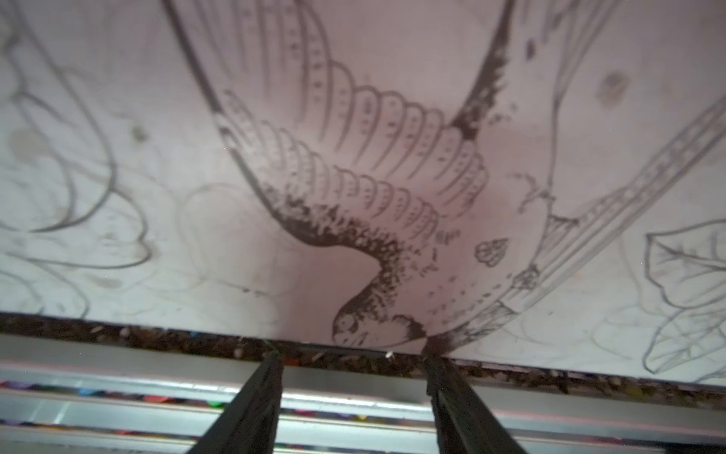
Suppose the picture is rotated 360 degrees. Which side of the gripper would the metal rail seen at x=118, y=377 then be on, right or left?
left
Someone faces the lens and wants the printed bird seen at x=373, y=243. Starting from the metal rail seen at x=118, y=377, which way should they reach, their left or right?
left
